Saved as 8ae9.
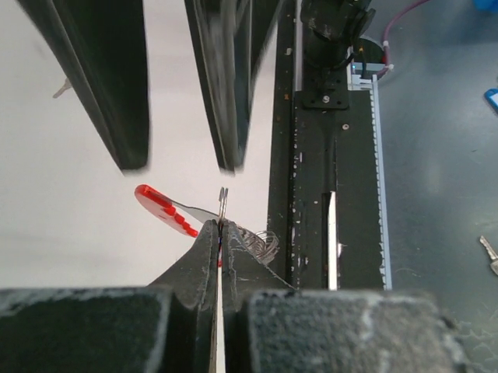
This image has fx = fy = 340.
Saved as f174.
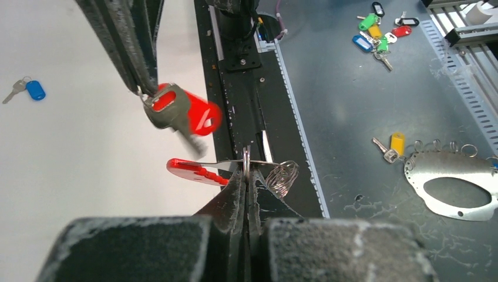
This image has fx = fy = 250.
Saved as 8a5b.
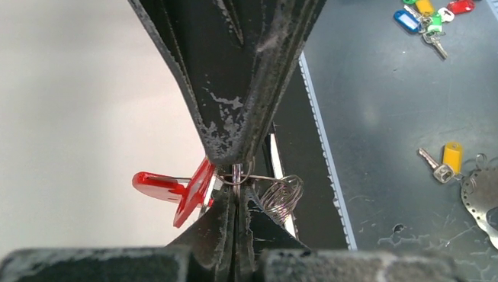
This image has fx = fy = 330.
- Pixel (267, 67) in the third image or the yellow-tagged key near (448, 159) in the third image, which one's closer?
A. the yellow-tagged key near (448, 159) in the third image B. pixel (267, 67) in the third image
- B. pixel (267, 67) in the third image
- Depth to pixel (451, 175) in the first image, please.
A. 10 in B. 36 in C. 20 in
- C. 20 in
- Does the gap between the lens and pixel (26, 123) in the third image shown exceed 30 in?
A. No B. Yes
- A. No
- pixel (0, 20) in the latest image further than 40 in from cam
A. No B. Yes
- A. No
